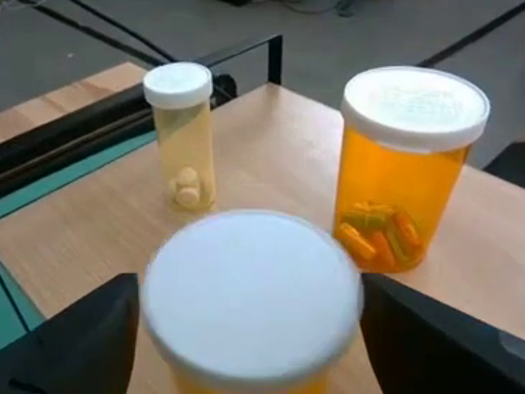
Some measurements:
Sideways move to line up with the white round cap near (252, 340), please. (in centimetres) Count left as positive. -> 0.4
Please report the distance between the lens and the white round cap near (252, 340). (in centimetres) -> 8.5
